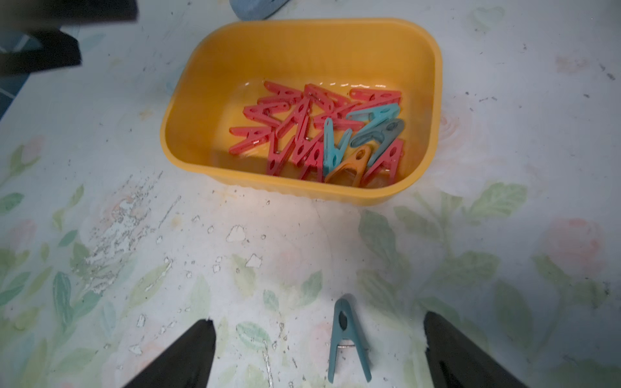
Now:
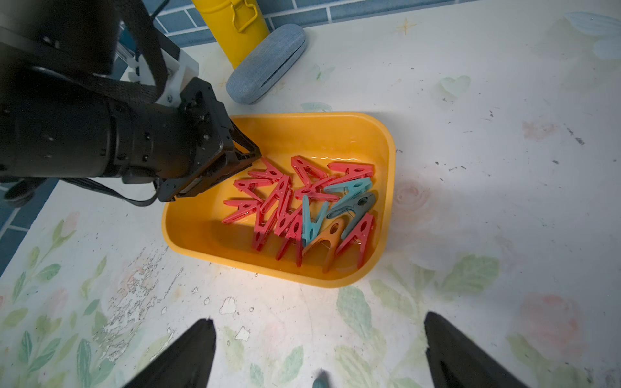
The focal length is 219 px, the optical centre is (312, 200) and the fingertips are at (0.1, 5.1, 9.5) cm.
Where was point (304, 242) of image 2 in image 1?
[326, 169]
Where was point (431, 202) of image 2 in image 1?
[460, 131]
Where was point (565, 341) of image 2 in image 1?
[586, 259]
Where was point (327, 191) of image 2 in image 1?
[350, 118]
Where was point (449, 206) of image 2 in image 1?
[478, 135]
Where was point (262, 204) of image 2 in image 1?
[277, 129]
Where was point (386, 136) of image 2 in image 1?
[431, 45]
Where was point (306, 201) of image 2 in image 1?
[329, 125]
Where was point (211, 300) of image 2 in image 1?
[216, 228]
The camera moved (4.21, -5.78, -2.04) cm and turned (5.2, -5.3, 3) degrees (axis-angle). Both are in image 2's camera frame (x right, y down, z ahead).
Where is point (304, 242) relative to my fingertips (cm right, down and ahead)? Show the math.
Match in image 1: (326, 169)
Lens distortion: small, but non-square pixels can throw off triangulation
Estimated depth: about 25.6 cm
Right of the camera: about -1.0 cm
Down from the camera: about 4.6 cm
Offset = (right, down, depth) - fingertips = (-1.0, 4.6, 25.6) - (0.1, 5.1, 9.5) = (-1.1, -0.5, 16.1) cm
Between the fingers? no
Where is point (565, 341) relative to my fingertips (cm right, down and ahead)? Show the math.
Match in image 1: (586, 259)
Lens distortion: small
Corrected for the turn = (586, 259) rotated by (-5.2, 5.3, -3) degrees = (659, 273)
Shift in x = 659 - 565 = 94 px
Pixels from centre = 659 - 312 = 347 px
Depth = (focal length * move right - pixels from centre * move ahead) / shift = (219 * 4.21 - 347 * (-2.04)) / 94 = (921.99 - (-707.88)) / 94 = 1629.87 / 94 = 17.3 cm
Right of the camera: about 20.1 cm
Down from the camera: about 10.5 cm
Offset = (right, down, depth) - fingertips = (20.1, 10.5, 17.3) - (0.1, 5.1, 9.5) = (20.0, 5.4, 7.8) cm
Between the fingers? no
